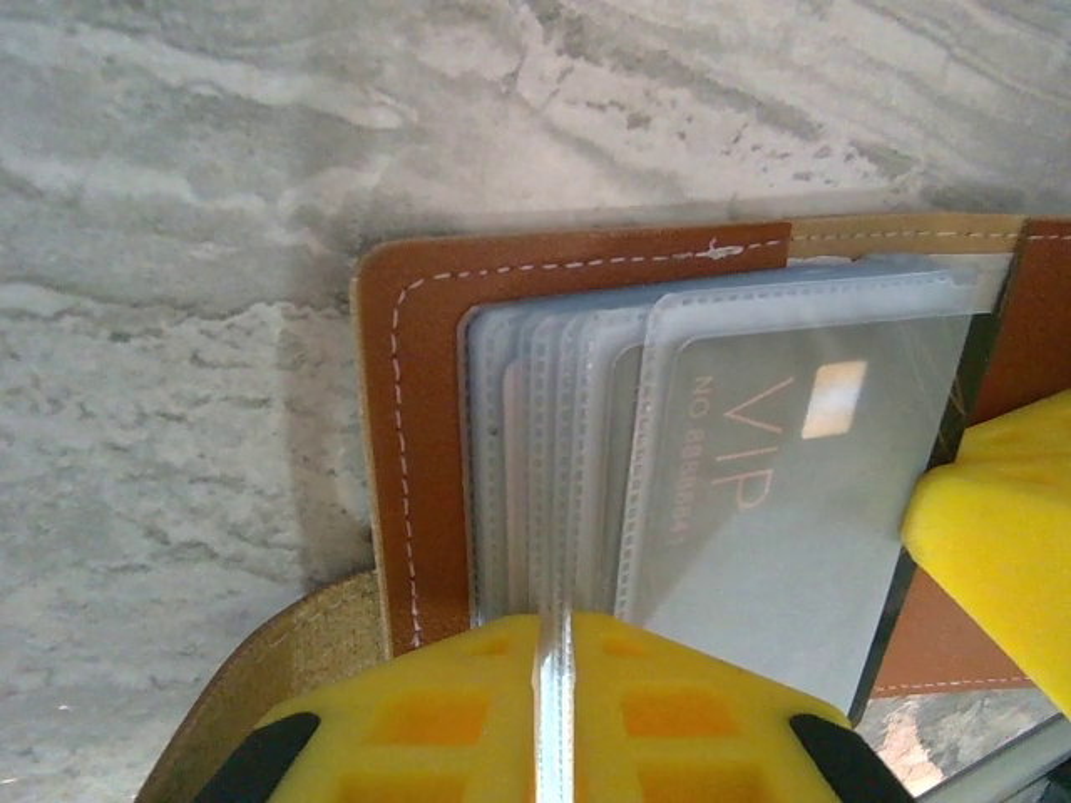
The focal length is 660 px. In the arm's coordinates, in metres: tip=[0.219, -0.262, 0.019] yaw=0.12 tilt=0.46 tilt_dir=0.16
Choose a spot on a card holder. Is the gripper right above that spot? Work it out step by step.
Card holder: at (420, 437)
Where the gripper would land: (525, 608)
Offset right in the picture ≈ -0.015 m
Offset up in the picture ≈ 0.035 m
Picture right, in the arm's axes = (cos(yaw), sin(yaw)) = (cos(0.12), sin(0.12)) = (0.993, 0.120)
Picture up, in the arm's axes = (-sin(yaw), cos(yaw)) = (-0.120, 0.993)
Move = offset right × picture right + offset up × picture up = -0.015 × (0.993, 0.120) + 0.035 × (-0.120, 0.993) = (-0.019, 0.033) m
New position = tip + move = (0.219, -0.262) + (-0.019, 0.033) = (0.200, -0.229) m
Distance to move = √((-0.019)² + 0.033²) = 0.038 m
Lined up (within 0.02 m)? 0.038 ≥ 0.02, so no
